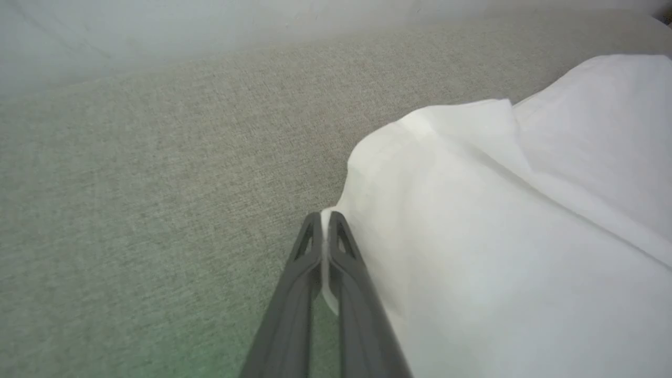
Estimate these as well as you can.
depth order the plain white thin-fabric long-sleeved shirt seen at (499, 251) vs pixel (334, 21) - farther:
pixel (334, 21)
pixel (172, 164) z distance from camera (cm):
12.3
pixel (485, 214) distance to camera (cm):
12.9
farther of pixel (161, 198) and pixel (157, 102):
pixel (157, 102)
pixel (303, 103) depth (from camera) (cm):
15.6
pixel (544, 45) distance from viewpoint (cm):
24.7
